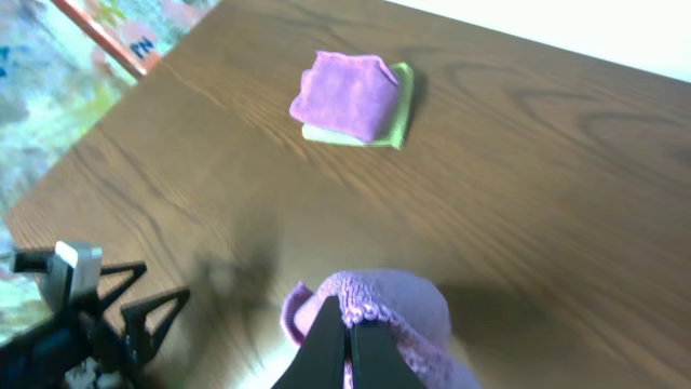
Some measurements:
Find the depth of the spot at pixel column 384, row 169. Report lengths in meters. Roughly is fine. 0.51 meters
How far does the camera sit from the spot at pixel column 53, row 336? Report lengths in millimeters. 324 millimeters
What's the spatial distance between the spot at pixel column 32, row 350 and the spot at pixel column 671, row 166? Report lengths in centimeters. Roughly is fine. 68 centimeters
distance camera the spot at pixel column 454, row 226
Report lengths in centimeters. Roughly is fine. 44 centimeters
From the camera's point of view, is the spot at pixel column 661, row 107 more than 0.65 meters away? no
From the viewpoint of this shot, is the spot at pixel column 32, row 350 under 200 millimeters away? no
